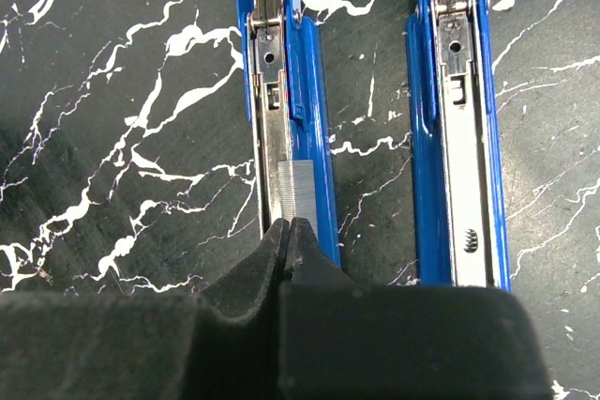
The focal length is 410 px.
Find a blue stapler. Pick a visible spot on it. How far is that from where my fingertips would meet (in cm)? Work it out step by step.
Where the fingertips would meet: at (289, 227), depth ≈ 14.9 cm
Blue stapler: at (460, 219), depth ≈ 15.0 cm
Ahead = object depth - fingertip depth = 15.0 - 14.9 = 0.1 cm
Right of the fingertips ≈ 6.3 cm
Down from the fingertips ≈ -0.3 cm
Total distance = sqrt(ahead^2 + right^2 + down^2) = sqrt(0.1^2 + 6.3^2 + (-0.3)^2) = 6.3 cm
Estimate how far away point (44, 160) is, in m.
0.224
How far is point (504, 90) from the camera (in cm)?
16.8
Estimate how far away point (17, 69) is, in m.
0.225
